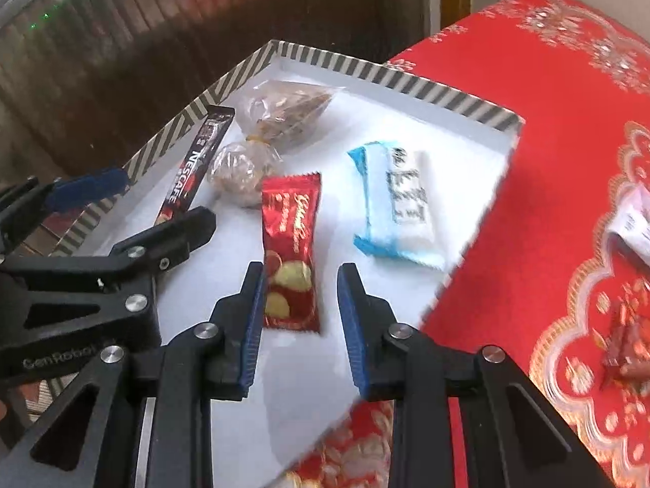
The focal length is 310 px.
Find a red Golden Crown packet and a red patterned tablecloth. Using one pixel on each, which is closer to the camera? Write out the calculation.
Red Golden Crown packet: at (291, 258), depth: about 15.4 cm
Red patterned tablecloth: at (558, 120), depth: about 18.4 cm
Compare the depths: 15.4 < 18.4
Closer to the camera: red Golden Crown packet
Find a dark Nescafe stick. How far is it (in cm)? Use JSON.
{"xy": [195, 176], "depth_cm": 19.4}
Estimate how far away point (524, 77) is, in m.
0.217
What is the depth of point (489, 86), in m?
0.219
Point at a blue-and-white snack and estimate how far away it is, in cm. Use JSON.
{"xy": [398, 204], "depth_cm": 15.7}
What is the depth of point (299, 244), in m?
0.155
